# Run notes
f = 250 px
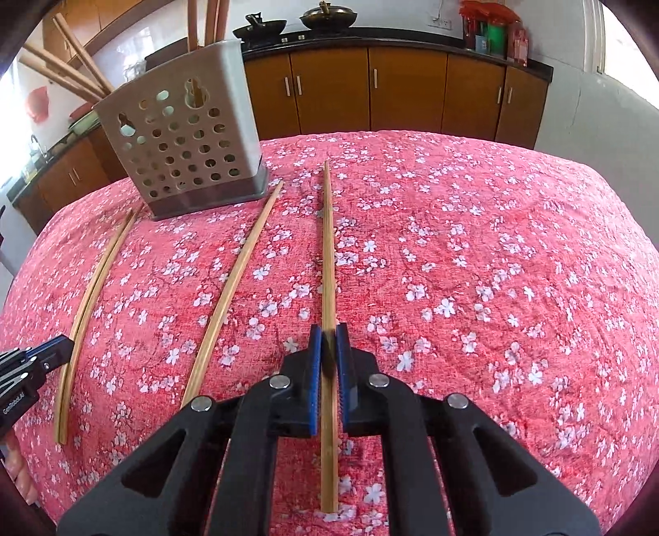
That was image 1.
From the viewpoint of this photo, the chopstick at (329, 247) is 16.6 centimetres away.
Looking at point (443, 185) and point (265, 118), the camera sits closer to point (443, 185).
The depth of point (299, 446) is 9.4 centimetres.
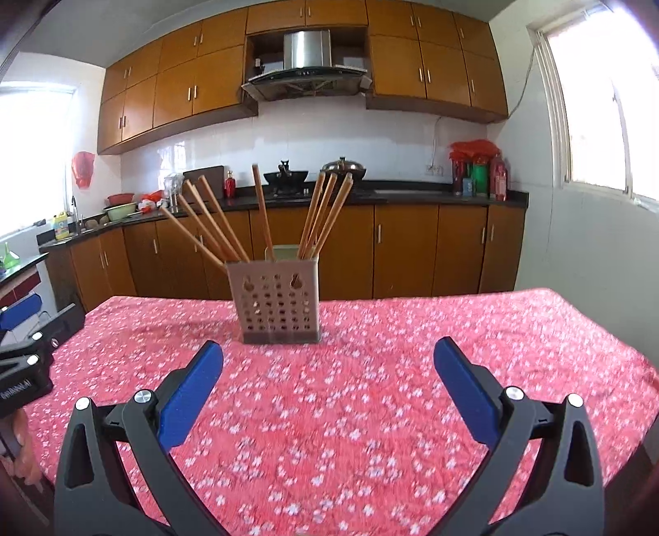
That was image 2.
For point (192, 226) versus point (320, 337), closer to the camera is point (320, 337).
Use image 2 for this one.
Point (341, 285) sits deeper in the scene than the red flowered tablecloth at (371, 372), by 130.4 centimetres.
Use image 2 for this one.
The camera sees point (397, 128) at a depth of 178.8 centimetres.
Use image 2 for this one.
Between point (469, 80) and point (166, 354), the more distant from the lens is point (469, 80).
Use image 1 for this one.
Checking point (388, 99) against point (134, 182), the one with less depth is point (134, 182).
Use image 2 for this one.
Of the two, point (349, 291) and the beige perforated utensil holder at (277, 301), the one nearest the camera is the beige perforated utensil holder at (277, 301).
